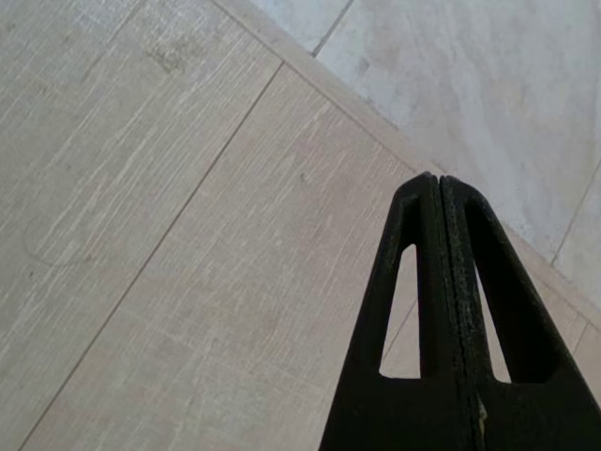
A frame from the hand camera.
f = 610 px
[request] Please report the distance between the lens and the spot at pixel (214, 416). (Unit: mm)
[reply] 366 millimetres
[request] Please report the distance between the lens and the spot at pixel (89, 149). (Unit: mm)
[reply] 324 millimetres
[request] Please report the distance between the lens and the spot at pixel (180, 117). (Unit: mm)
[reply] 338 millimetres
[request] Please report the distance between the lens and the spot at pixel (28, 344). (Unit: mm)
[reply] 324 millimetres
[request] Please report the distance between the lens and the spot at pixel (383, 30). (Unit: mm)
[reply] 374 millimetres
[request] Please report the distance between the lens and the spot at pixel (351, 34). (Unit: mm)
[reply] 367 millimetres
